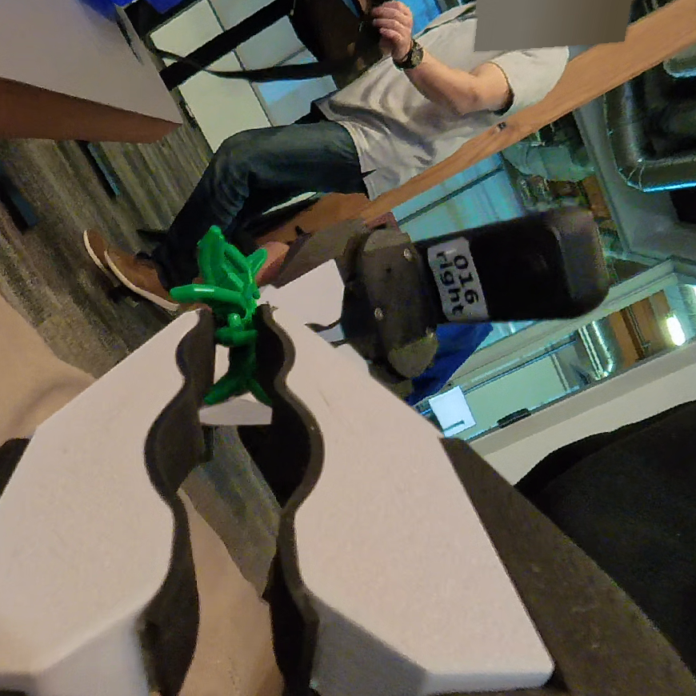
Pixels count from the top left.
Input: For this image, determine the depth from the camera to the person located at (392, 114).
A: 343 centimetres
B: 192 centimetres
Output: B
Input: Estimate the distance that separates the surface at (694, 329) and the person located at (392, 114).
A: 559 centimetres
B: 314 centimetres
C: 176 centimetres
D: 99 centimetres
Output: B
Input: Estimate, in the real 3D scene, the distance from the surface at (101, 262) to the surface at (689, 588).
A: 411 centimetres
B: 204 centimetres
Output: B
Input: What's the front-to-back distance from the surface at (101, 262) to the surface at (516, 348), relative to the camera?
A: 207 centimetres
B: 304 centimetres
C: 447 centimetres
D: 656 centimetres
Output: A
